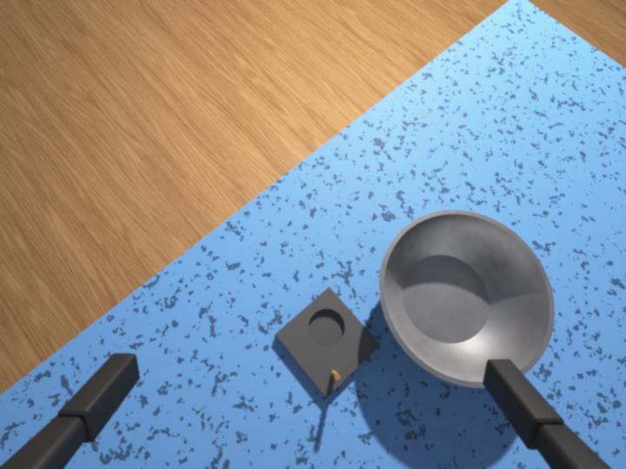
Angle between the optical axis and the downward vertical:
18°
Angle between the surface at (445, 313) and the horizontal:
0°
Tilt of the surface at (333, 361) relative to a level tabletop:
0°
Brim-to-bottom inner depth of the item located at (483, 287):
4 cm
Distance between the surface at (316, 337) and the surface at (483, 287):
19 cm
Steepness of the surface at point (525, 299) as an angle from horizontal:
57°
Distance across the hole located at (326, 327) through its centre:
4 cm
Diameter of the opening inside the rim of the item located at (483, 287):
15 cm
